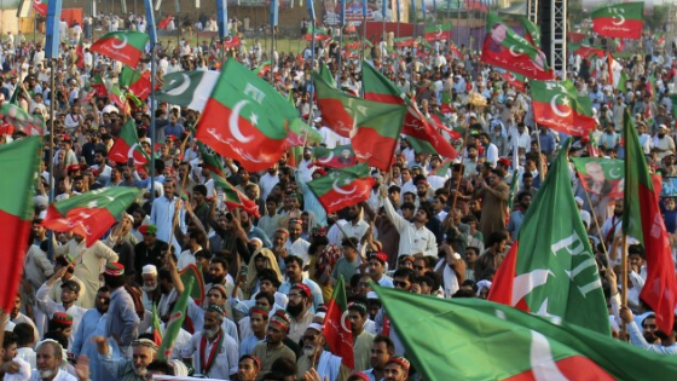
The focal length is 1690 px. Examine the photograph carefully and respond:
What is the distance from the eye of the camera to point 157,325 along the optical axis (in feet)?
38.8

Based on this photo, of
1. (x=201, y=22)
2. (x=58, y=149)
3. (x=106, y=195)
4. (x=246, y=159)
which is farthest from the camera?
(x=201, y=22)

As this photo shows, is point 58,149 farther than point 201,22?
No

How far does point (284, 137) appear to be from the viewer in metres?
15.2

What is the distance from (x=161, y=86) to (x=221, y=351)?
24.5 ft

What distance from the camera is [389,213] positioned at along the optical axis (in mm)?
15756

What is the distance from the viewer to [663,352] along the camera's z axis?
6.38 meters

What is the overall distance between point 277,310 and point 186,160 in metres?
10.5

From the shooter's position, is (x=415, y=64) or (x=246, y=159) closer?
(x=246, y=159)

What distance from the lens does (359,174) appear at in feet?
50.6

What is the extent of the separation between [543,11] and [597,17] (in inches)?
277

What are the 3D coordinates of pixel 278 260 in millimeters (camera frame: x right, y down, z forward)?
(-510, 596, 14315)

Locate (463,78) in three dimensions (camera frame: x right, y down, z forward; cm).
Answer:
(317, -285, 4301)

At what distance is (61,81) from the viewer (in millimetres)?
38604

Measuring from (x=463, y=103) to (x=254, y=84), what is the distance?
22.0 meters

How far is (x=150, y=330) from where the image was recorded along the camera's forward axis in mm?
11708

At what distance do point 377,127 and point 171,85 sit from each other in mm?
2851

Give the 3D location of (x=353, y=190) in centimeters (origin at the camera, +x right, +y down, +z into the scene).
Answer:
(14, 0, 1525)

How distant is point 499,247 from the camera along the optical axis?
13824 mm

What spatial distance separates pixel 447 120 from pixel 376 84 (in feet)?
51.7

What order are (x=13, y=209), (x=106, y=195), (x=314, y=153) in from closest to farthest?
(x=13, y=209), (x=106, y=195), (x=314, y=153)

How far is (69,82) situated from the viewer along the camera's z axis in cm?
3712

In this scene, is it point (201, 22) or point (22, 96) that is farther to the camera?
point (201, 22)
